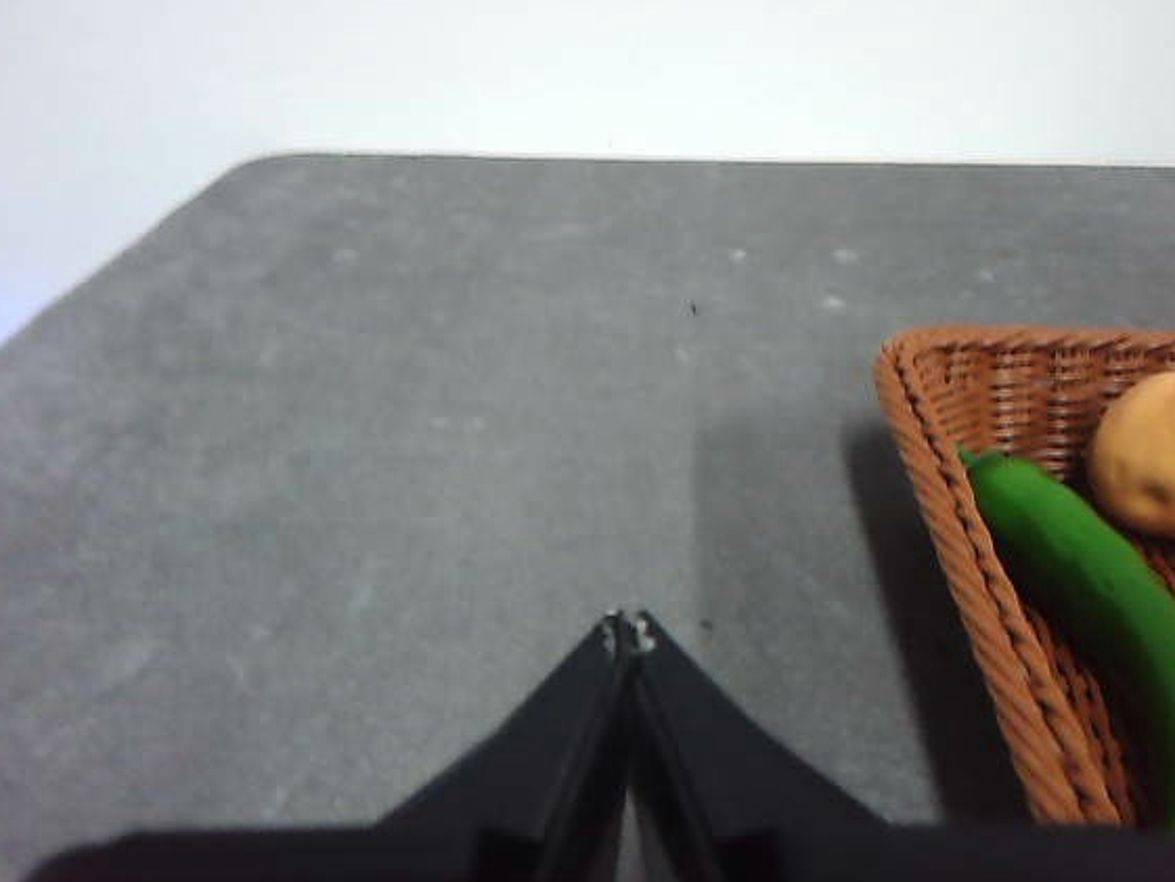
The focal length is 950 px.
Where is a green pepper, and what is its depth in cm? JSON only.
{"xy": [1065, 556], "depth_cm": 28.0}
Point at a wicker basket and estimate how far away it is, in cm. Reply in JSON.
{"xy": [1018, 388], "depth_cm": 35.5}
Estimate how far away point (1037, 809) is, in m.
0.187
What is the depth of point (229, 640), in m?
0.303
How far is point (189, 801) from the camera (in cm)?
25.3
